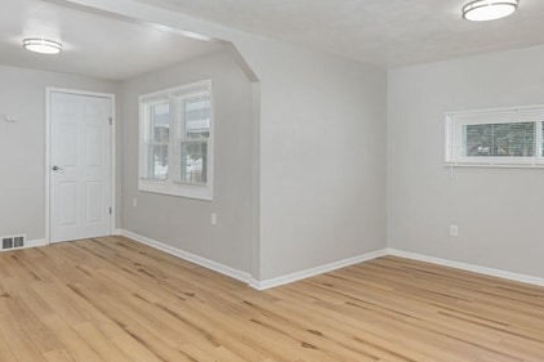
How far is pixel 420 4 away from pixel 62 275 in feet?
13.4

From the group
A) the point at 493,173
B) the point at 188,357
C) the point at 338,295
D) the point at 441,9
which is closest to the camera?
the point at 188,357

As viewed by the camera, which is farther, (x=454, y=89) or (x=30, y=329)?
(x=454, y=89)

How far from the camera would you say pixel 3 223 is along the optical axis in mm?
4884

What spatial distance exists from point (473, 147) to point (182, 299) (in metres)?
3.56

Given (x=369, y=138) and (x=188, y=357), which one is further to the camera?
(x=369, y=138)

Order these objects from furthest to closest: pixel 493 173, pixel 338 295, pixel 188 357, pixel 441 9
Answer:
pixel 493 173 → pixel 338 295 → pixel 441 9 → pixel 188 357

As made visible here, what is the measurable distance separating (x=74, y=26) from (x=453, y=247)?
4.58 meters

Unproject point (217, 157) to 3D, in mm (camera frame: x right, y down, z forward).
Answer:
(-618, -263, 4371)

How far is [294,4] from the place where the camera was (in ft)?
9.45

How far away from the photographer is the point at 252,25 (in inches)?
131

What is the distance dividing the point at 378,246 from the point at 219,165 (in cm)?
233

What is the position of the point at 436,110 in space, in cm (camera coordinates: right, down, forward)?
(192, -84, 481)

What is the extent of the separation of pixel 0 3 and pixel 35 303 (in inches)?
94.7

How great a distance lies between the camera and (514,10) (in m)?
3.04

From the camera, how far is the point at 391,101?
17.1 ft

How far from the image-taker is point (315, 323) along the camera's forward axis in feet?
10.1

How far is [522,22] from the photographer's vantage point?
11.0 feet

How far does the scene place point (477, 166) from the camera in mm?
4543

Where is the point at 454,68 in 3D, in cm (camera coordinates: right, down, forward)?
(206, -128, 463)

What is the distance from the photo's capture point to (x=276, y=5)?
2897 millimetres

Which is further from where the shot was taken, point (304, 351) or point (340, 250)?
point (340, 250)

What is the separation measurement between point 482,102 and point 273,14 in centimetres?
268
